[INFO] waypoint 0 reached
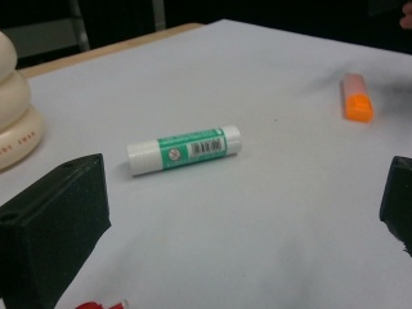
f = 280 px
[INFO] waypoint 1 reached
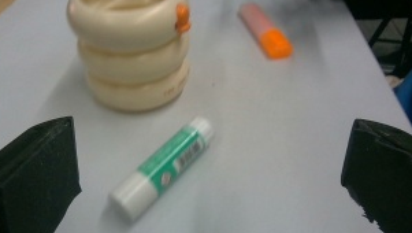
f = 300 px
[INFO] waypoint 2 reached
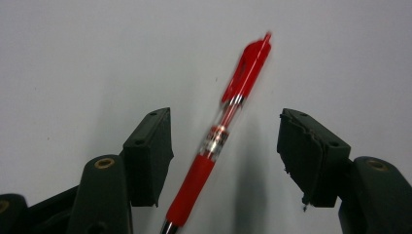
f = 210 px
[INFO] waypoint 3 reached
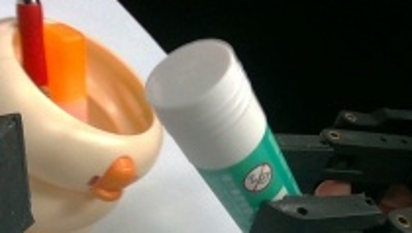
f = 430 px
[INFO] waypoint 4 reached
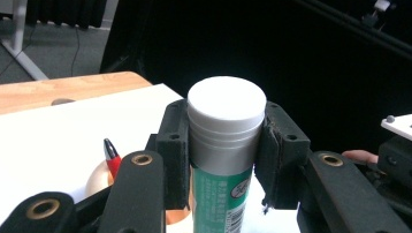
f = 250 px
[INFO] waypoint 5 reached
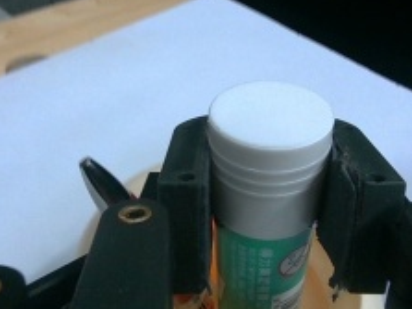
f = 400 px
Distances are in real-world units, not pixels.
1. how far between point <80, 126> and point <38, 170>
~4.8 centimetres
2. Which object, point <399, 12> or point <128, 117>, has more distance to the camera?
point <399, 12>
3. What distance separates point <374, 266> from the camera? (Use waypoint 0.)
~16.8 centimetres
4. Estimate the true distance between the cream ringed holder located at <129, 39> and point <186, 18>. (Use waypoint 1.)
~5.0 centimetres
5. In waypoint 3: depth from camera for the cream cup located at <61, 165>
~17.2 centimetres
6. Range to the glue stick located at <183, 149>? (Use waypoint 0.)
~22.9 centimetres
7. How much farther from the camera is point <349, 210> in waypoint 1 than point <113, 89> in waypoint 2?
7.8 centimetres
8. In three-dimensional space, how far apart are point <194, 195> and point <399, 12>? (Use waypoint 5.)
~91.7 centimetres
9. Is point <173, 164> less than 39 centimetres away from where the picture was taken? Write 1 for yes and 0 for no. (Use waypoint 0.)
1
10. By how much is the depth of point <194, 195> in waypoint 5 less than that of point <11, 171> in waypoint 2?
5.7 centimetres
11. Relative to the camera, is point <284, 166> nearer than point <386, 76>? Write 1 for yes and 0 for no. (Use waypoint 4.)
1
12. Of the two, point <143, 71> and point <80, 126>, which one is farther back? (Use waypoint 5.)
point <143, 71>
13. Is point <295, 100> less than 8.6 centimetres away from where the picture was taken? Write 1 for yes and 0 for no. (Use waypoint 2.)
0
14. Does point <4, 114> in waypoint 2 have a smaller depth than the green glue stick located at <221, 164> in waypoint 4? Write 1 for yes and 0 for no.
0
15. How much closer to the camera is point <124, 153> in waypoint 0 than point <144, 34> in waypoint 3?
33.1 centimetres
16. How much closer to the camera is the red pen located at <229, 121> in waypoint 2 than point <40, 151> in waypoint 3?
3.8 centimetres
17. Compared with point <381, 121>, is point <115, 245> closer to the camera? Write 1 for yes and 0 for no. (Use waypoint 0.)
1
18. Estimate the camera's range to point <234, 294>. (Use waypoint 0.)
~15.6 centimetres
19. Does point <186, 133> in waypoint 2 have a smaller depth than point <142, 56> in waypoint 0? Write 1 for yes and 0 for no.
1
